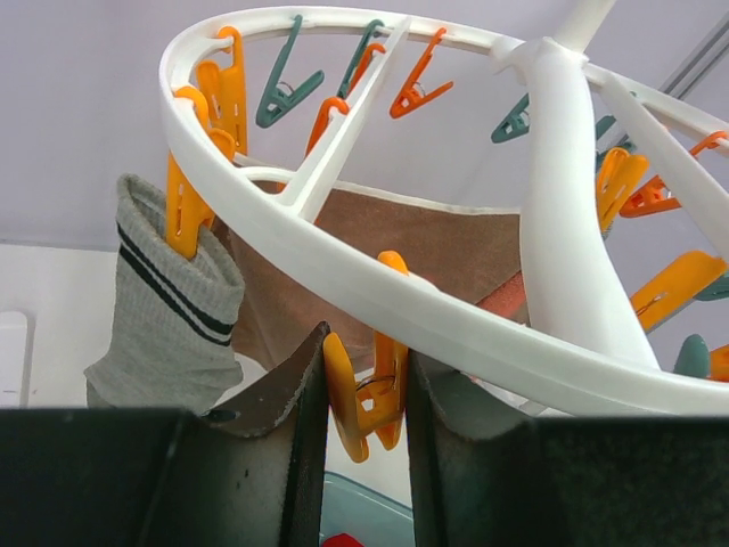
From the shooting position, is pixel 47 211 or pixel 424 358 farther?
pixel 47 211

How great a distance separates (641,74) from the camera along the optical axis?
65.5cm

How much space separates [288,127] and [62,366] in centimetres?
37.9

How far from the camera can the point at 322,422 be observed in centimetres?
10.9

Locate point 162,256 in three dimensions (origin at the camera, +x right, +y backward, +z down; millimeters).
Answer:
(-87, -186, -8)

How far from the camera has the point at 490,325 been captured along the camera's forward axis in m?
0.105

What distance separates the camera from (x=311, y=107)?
545 mm

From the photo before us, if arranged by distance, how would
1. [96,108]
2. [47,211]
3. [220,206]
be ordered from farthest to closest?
[47,211], [96,108], [220,206]

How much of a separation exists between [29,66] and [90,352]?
0.997ft

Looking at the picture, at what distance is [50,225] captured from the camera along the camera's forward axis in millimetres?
572

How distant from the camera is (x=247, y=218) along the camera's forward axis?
0.125m

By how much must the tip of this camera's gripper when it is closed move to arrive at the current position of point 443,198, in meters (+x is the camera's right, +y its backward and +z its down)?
(0.123, -0.603, -0.148)

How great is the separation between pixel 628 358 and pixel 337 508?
0.422m

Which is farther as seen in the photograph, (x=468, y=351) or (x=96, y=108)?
(x=96, y=108)

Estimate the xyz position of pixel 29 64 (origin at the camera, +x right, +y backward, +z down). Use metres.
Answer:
(-0.334, -0.432, -0.206)

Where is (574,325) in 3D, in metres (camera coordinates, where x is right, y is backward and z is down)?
(0.054, -0.119, 0.013)

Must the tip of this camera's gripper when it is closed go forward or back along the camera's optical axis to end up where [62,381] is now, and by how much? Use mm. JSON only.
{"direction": "forward", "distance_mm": 330}

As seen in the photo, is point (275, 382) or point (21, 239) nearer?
point (275, 382)

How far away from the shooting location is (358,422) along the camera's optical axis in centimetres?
13.6

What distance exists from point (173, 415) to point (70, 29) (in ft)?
1.730

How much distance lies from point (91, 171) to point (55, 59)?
13.5 cm

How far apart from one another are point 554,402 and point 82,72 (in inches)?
21.20

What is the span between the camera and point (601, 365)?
105 mm

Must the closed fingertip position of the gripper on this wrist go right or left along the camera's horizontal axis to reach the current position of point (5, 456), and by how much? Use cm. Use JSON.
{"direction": "left", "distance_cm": 2.6}

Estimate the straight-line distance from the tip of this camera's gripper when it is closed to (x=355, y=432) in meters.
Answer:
0.032

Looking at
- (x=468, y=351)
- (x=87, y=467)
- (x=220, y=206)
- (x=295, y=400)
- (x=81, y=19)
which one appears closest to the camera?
(x=87, y=467)

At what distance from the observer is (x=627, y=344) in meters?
0.113
